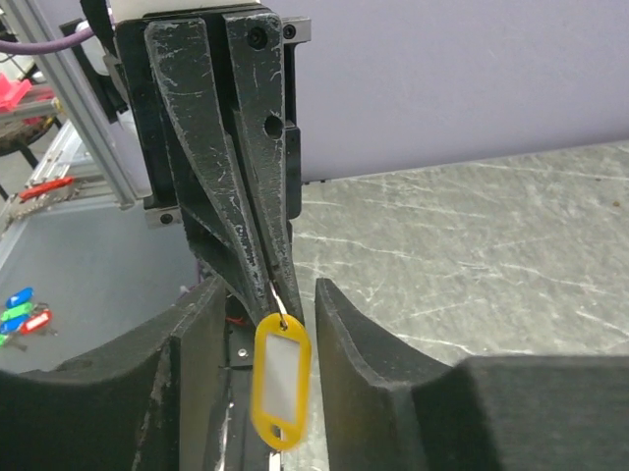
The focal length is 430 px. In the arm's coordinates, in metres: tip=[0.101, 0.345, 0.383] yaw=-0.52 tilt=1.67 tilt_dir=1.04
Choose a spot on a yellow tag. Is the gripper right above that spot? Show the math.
Yellow tag: pixel (283, 343)
Going straight down, the gripper lands at: (269, 293)
Error right in the image ≈ 0.004 m
Error up in the image ≈ -0.016 m
Image right, in the arm's axes = (cos(yaw), sin(yaw)) = (cos(-0.52), sin(-0.52)) = (0.868, -0.497)
Image up, in the arm's axes = (-sin(yaw), cos(yaw)) = (0.497, 0.868)
Move = error right × image right + error up × image up = 0.004 × (0.868, -0.497) + (-0.016) × (0.497, 0.868) = (-0.004, -0.016) m
Target = tip + move = (0.101, 0.345) + (-0.004, -0.016) = (0.097, 0.329) m
Distance to move = √((-0.004)² + (-0.016)²) = 0.016 m
Lined up (within 0.02 m)? 0.016 < 0.02, so yes
